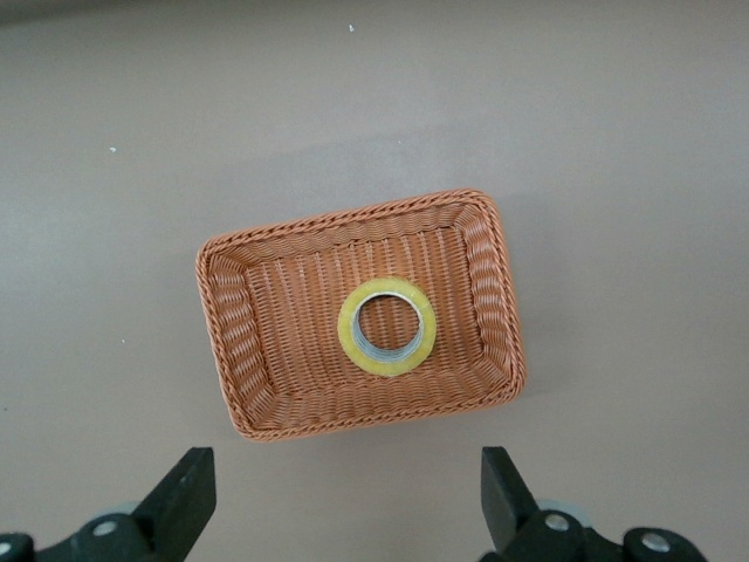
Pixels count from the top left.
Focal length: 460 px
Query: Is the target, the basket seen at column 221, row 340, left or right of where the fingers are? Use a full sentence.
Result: To reach the basket, the hand has to go left.
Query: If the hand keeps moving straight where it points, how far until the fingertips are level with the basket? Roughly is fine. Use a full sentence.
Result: The forward offset of the basket from the gripper's fingertips along the gripper's axis is 34 cm.
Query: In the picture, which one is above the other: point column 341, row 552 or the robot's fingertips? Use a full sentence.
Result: In the picture, the robot's fingertips are above point column 341, row 552.
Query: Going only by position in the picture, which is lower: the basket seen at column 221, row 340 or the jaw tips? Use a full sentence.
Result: The jaw tips are lower in the picture.
